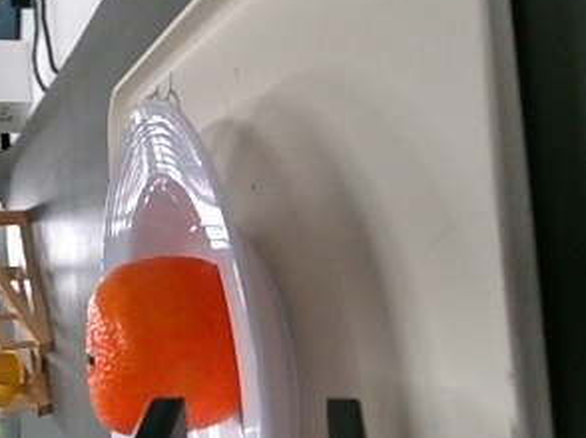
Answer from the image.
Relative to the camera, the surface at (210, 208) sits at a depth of 0.220 metres.
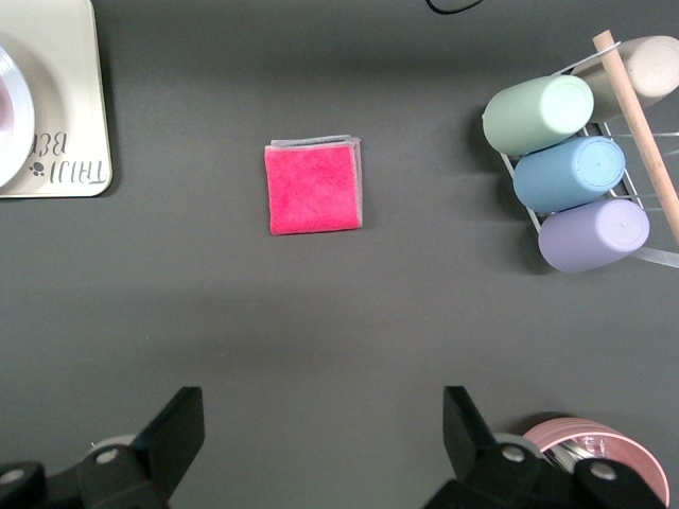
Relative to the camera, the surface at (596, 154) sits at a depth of 0.385 metres.
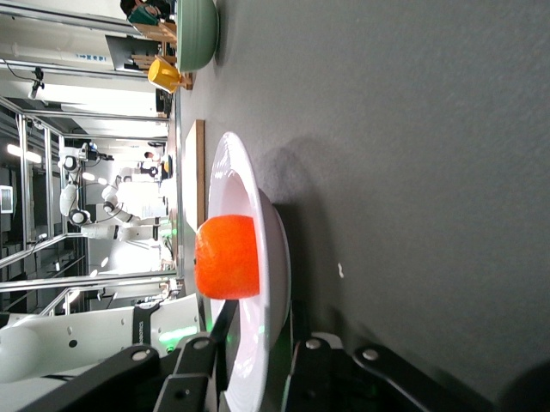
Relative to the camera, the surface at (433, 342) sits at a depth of 0.113 metres.
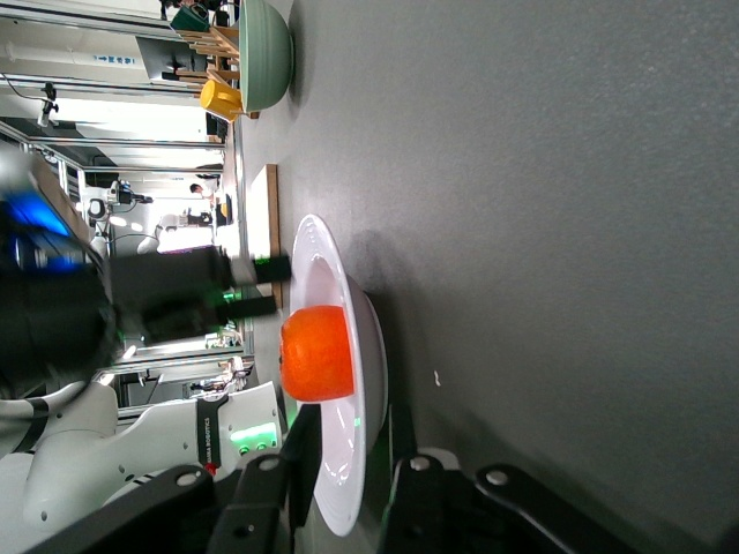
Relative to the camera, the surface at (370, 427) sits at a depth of 0.230 metres.
